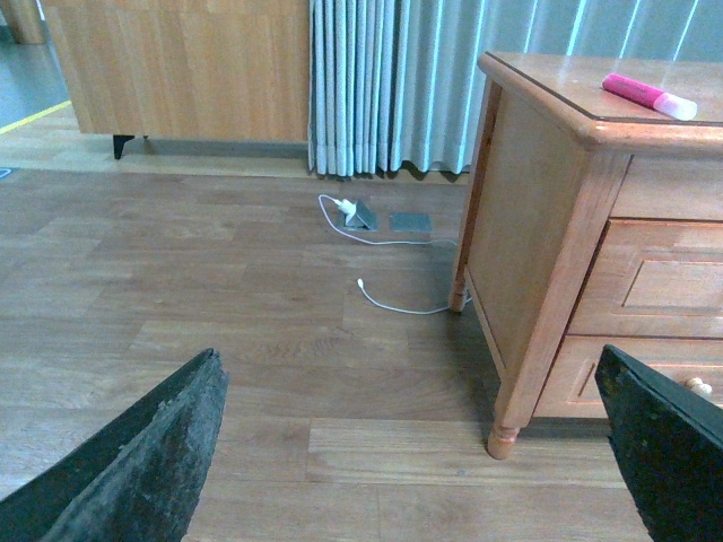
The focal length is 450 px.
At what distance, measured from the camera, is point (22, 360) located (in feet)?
2.701

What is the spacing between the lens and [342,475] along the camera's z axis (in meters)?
0.656

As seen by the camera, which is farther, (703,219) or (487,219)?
(487,219)

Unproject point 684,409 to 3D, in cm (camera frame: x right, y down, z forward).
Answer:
(5.5, 2.3, 7.7)

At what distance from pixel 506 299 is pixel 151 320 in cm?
70.6

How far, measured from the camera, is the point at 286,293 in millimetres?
1025

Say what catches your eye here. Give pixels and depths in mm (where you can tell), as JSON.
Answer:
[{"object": "white cable", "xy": [390, 308]}, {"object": "table", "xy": [542, 226], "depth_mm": 502}]

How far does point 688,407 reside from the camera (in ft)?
0.252

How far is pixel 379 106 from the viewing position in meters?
1.462

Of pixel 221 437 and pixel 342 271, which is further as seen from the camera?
pixel 342 271

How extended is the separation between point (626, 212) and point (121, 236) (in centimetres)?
117.6

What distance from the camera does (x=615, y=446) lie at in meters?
0.093

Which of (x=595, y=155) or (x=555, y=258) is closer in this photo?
(x=595, y=155)

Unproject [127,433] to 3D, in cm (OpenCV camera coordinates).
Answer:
(-3.7, 2.4, 7.0)

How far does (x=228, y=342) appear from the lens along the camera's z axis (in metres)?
0.884

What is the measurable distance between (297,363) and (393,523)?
1.122 feet

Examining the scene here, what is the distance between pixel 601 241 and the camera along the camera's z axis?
0.453 meters

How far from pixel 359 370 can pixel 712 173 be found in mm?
601
